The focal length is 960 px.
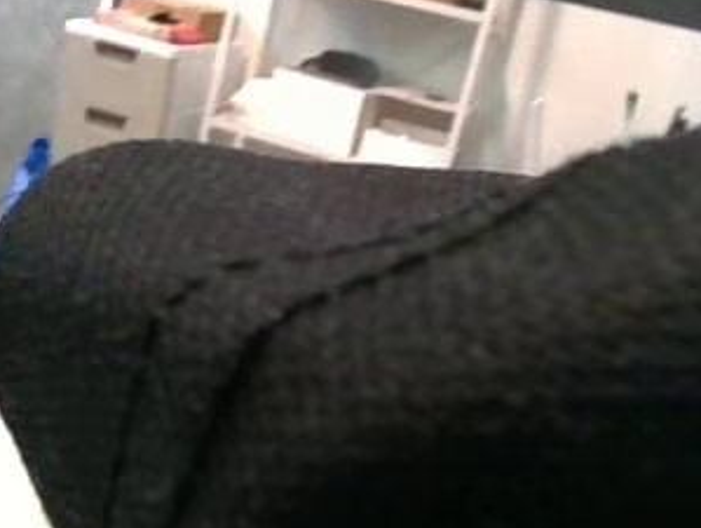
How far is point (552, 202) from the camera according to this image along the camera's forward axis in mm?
89

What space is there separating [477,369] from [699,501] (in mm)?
19

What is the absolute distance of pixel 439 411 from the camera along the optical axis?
76 mm

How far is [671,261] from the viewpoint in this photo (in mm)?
77

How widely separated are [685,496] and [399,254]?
3.3 centimetres

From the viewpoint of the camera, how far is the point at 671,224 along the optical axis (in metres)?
0.08

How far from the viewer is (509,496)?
0.07 metres

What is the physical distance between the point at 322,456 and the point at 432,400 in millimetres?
11

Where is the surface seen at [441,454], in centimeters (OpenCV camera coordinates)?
(0.7, 1.5, 7.6)

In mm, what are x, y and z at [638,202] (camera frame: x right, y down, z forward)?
(25, -5, 82)

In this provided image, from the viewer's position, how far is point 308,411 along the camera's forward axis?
8.2 cm

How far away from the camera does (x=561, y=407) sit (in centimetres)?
7.3

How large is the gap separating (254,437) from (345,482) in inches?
0.46

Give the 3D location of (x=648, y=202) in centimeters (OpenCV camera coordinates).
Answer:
(2.5, -0.5, 8.2)

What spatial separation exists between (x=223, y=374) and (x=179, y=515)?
0.01m

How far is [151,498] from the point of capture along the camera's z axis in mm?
95

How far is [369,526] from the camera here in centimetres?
7.8
